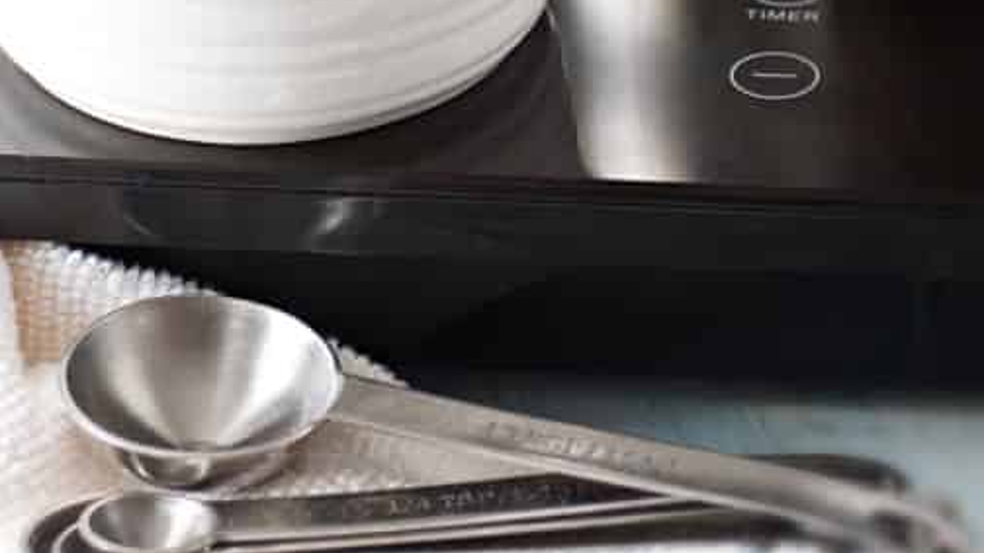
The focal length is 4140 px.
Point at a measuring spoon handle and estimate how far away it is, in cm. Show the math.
Location: (480, 503)
Endpoints: (222, 526), (896, 473)
Apparent size = √((896 − 222)² + (526 − 473)²) = 676 px
Actual size ≈ 10.9 cm
Distance from the camera = focal length × actual size / apparent size = 4140 × 10.9 / 676 = 66.8 cm
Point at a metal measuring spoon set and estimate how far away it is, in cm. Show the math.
Location: (292, 382)
Endpoints: (73, 413), (957, 522)
Apparent size = √((957 − 73)² + (522 − 413)²) = 891 px
Actual size ≈ 14.3 cm
Distance from the camera = focal length × actual size / apparent size = 4140 × 14.3 / 891 = 66.4 cm
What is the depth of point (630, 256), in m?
0.693
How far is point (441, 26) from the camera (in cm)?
70.4
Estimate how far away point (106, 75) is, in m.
0.701
